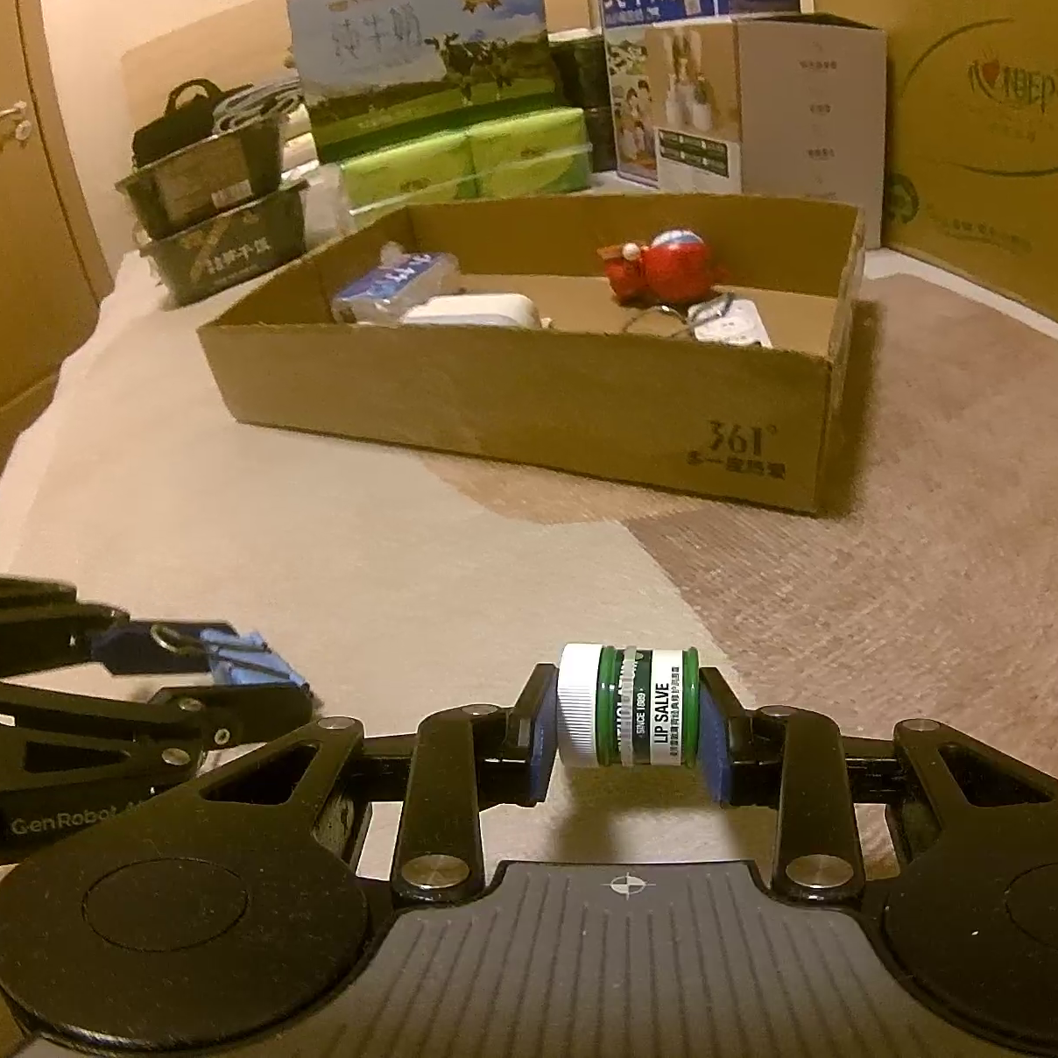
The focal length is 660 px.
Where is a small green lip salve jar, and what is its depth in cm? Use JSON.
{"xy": [630, 704], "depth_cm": 13.0}
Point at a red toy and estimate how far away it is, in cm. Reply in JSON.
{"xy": [679, 272], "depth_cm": 35.8}
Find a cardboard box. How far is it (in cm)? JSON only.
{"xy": [645, 407], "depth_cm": 23.3}
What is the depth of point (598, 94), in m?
0.660
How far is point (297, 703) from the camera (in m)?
0.176
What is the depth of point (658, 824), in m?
0.159
